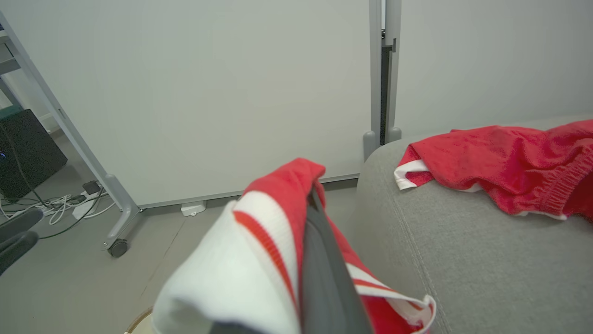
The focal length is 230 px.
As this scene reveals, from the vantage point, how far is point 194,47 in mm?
586

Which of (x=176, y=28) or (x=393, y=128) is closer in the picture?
(x=176, y=28)

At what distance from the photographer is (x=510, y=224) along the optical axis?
0.767 feet

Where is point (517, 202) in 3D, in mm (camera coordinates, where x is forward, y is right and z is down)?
(232, 240, 40)

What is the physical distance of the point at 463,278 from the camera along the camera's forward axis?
0.700ft

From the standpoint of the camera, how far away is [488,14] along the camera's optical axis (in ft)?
1.724

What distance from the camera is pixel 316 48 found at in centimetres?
58.7

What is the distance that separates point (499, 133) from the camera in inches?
10.50

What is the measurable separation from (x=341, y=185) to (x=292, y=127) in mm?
331

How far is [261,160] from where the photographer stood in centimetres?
77.9

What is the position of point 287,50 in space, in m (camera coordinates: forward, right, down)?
(0.591, -0.017, -0.302)

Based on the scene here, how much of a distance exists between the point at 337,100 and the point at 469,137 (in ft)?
1.340

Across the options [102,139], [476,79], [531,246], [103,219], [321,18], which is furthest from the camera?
[103,219]

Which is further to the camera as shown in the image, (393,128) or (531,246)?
(393,128)

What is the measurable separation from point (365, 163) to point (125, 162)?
31.77 inches

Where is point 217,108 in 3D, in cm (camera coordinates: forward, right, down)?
(67.8, -23.0, -17.2)

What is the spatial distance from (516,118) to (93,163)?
1432 mm

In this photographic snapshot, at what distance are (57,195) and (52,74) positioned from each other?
44.10 inches

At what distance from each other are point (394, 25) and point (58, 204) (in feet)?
5.559

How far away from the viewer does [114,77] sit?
62.6cm

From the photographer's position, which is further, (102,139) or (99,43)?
(102,139)

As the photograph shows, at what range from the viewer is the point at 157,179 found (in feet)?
2.713

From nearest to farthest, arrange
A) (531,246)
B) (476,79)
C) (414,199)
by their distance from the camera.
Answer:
(531,246) < (414,199) < (476,79)
